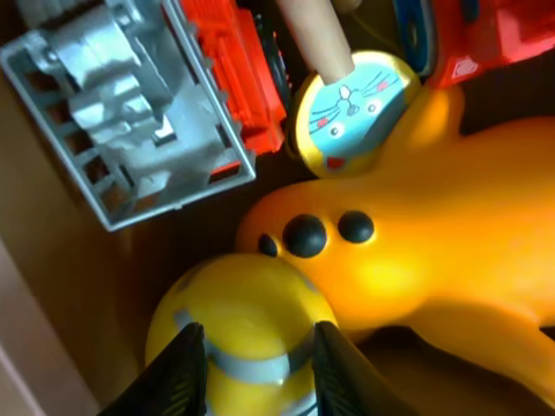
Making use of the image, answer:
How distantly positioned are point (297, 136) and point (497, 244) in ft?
0.234

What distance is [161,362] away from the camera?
0.071 metres

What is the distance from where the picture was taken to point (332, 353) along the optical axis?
7.6cm

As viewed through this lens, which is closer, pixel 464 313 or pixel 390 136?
pixel 464 313

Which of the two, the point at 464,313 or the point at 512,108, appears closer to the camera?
the point at 464,313

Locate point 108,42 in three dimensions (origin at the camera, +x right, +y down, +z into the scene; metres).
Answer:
(-0.033, -0.033, 0.072)

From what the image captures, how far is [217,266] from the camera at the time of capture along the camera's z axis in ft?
0.339

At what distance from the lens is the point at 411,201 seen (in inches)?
4.40

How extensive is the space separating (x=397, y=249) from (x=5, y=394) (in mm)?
243

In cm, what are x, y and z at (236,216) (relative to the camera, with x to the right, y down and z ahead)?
(-1.8, 0.4, 16.5)

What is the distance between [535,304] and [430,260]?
32 mm

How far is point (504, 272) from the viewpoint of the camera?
0.105 meters

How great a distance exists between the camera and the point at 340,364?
7.0 cm

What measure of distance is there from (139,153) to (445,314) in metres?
0.097

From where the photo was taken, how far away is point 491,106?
14.7 cm

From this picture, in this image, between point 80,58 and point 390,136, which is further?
point 390,136

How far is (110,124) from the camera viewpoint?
78mm

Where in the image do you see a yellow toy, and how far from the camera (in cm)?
(237, 312), 9.4 cm
